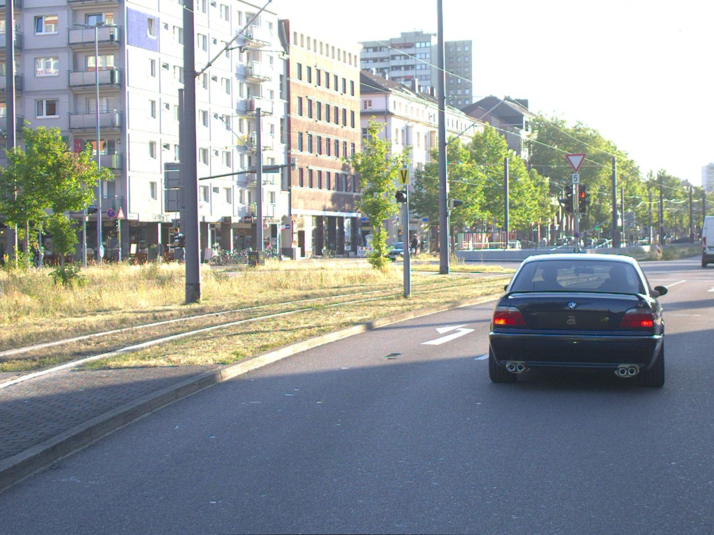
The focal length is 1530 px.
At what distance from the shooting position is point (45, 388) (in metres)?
15.6

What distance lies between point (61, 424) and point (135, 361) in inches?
260

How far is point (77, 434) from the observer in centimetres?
1127

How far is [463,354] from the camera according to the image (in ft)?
68.2

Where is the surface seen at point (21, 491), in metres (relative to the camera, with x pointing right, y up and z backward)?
(-2.03, -1.35, -9.22)

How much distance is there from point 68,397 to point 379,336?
1040 cm

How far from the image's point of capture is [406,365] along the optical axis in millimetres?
19072

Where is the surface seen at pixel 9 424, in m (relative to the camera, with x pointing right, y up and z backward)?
(-2.81, -1.26, -12.30)

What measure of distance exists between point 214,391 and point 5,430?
12.2 ft

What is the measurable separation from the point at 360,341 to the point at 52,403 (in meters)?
9.69

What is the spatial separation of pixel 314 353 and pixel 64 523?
1245 centimetres

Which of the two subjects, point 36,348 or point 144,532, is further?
point 36,348

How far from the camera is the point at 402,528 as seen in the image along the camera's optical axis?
8.36 metres

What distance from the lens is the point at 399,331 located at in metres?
25.5

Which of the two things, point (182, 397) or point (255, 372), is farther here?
point (255, 372)

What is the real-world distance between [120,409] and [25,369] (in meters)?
5.53

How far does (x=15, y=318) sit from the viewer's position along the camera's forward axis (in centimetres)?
2844

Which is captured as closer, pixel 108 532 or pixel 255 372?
pixel 108 532

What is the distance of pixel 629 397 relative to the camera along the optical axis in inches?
612

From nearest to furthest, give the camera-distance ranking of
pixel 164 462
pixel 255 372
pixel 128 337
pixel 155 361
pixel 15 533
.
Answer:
1. pixel 15 533
2. pixel 164 462
3. pixel 255 372
4. pixel 155 361
5. pixel 128 337

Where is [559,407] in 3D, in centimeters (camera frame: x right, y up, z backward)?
(192, -132, -1455)

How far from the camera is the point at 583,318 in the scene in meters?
14.9

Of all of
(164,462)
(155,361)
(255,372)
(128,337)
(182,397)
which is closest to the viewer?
(164,462)
